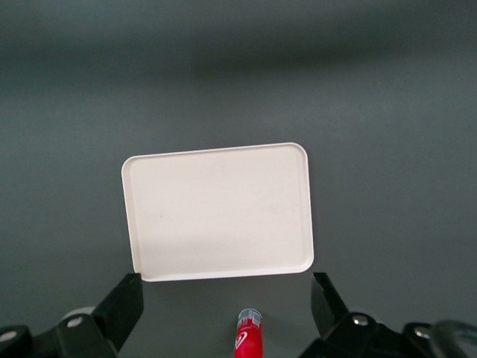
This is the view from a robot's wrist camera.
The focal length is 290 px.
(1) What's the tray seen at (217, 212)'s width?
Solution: 27.1 cm
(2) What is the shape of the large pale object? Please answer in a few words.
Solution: Rectangular with rounded corners
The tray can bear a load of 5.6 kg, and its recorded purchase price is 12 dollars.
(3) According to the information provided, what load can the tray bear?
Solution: The tray can bear a load of 5.6 kg.
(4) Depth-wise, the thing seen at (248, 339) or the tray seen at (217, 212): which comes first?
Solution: The thing seen at (248, 339)
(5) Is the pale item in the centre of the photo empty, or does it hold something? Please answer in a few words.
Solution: It is empty.
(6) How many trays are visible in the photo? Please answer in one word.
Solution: One
